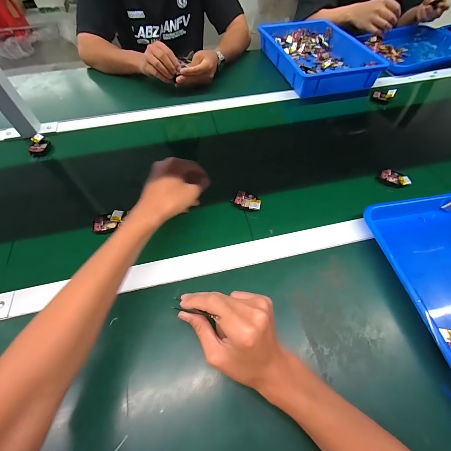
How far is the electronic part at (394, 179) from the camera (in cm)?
48.3
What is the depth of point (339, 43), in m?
0.709
